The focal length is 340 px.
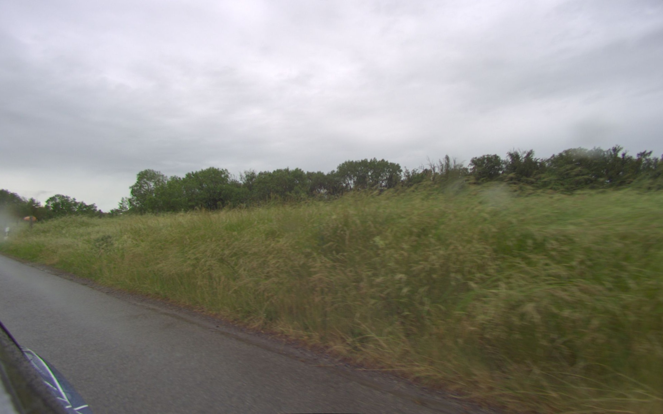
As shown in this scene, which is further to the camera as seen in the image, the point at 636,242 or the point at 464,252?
the point at 464,252

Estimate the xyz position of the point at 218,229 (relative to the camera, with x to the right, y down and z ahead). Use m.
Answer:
(-2.59, 0.56, 8.26)

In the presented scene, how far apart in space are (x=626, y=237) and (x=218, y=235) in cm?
702

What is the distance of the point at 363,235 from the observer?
5.37 meters

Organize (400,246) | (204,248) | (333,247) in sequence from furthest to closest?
(204,248) > (333,247) > (400,246)

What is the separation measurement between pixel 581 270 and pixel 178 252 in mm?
6691

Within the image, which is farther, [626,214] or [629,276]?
[626,214]

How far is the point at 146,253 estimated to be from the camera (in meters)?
7.89

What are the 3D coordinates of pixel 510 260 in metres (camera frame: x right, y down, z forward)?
(1.97, 0.58, 3.69)

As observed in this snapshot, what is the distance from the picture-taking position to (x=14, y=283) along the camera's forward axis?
317 inches

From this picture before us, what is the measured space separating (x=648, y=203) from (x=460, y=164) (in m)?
2.36

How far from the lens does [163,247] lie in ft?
25.2

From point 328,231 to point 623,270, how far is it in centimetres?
357

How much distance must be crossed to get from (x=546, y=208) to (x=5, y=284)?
11.0 m

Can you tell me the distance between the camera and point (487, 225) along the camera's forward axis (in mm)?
4411

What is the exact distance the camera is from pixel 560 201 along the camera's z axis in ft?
13.9

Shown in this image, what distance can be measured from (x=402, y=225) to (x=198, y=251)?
4.00 meters

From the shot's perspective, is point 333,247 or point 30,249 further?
point 30,249

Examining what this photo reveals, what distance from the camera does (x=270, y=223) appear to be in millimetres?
7131

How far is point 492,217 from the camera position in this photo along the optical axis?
4193mm

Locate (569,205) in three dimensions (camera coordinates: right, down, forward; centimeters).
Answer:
(333, -1, 473)

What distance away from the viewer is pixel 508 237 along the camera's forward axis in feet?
13.3

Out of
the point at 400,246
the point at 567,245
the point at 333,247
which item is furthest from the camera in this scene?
the point at 333,247
